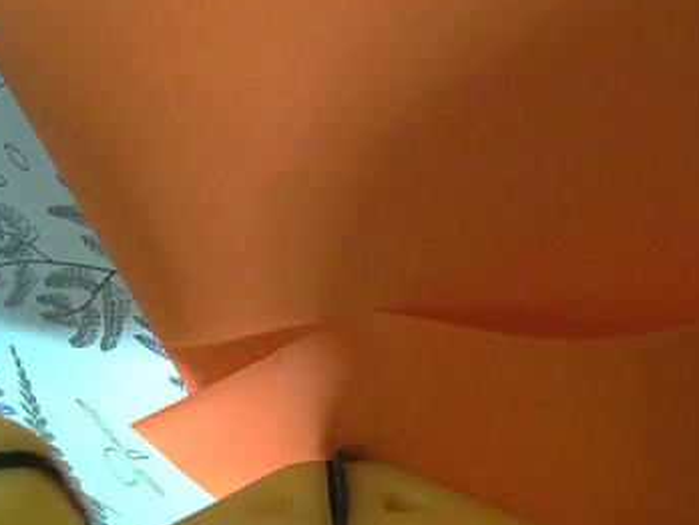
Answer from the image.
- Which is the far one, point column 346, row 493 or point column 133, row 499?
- Point column 133, row 499
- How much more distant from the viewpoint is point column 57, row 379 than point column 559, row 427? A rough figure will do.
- 0.07 m
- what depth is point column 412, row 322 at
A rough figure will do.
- 0.08 m
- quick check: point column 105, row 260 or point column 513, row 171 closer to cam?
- Point column 513, row 171
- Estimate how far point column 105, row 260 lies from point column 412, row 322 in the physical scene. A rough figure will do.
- 0.05 m
